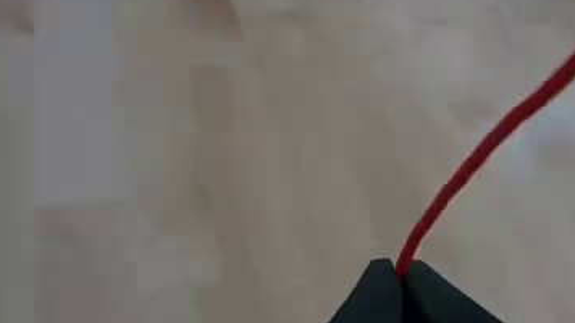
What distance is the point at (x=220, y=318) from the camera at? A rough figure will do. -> 10 in
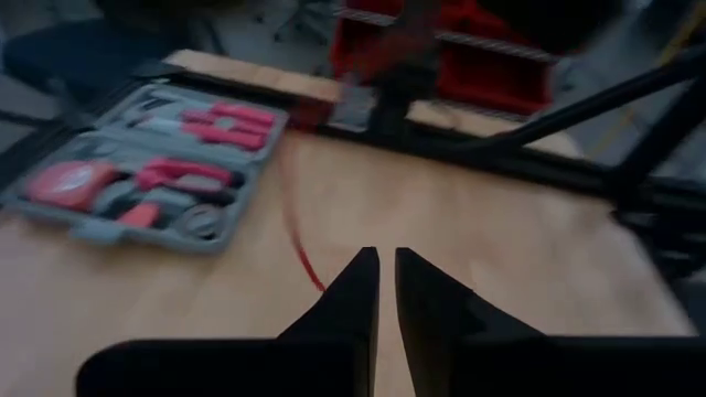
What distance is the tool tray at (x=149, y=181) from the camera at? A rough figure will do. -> 15 in
